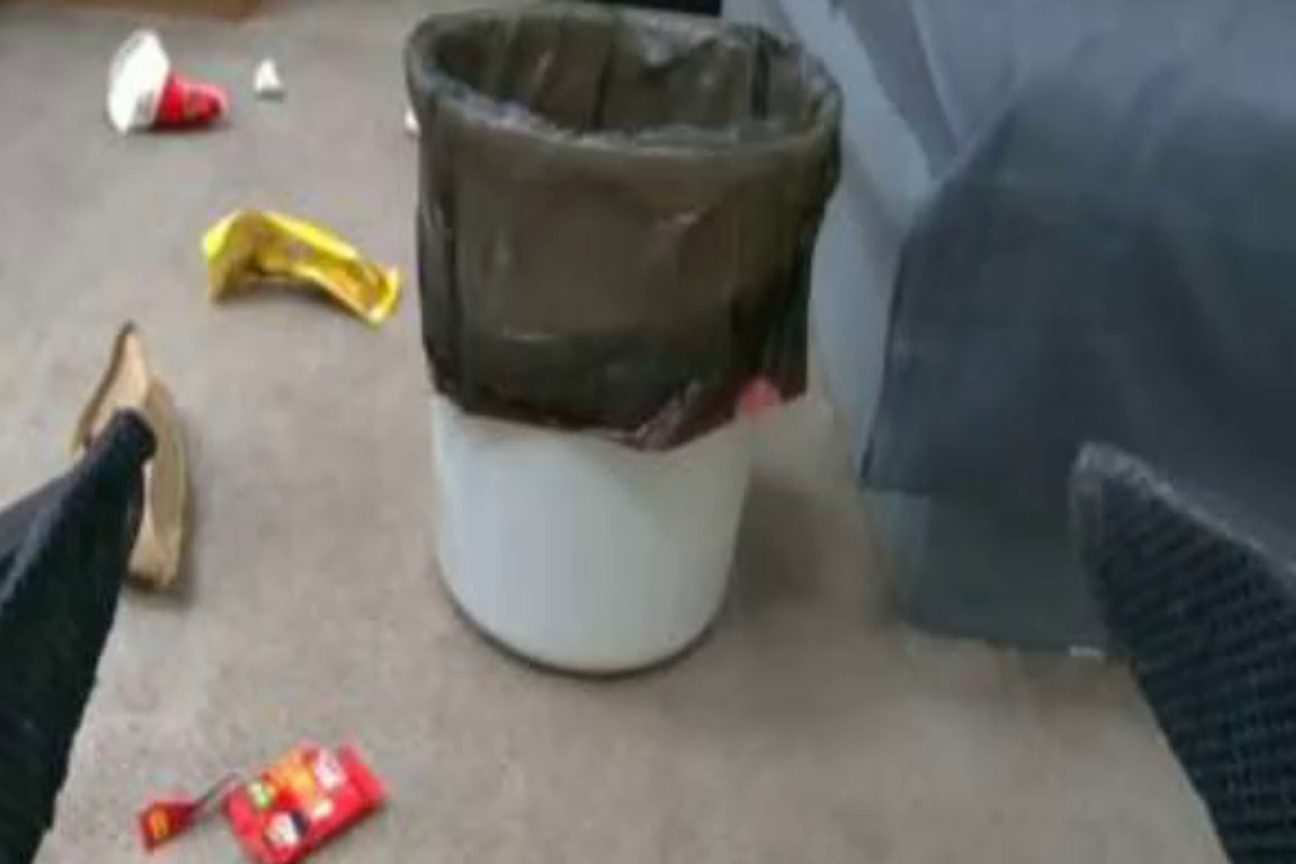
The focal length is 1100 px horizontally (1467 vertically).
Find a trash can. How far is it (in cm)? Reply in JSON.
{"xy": [622, 168], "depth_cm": 51.7}
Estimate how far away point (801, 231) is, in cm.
57.8
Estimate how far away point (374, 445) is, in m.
0.833
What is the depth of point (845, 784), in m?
0.609
